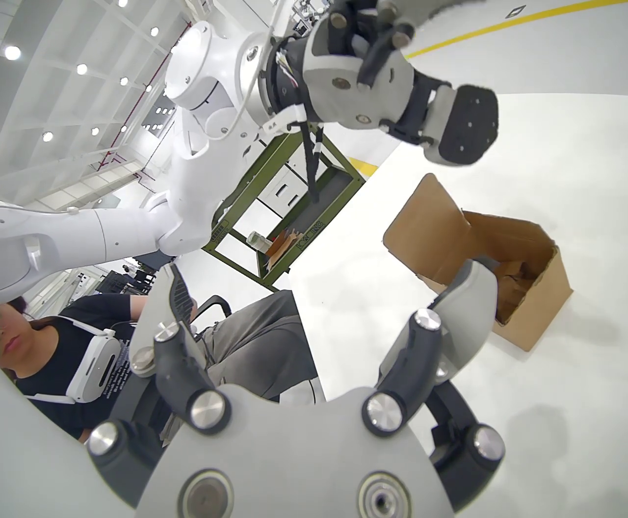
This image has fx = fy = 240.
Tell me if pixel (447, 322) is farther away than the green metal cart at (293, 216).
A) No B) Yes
A
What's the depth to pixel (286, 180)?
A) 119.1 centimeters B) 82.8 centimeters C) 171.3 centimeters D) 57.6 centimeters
C
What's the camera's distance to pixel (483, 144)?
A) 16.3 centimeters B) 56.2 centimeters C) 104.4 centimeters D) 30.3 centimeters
A
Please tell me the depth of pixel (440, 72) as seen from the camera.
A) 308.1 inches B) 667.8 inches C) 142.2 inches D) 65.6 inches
D
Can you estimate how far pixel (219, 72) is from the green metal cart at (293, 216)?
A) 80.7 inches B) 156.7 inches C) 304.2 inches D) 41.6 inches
D
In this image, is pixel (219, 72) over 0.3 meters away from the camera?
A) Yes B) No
B
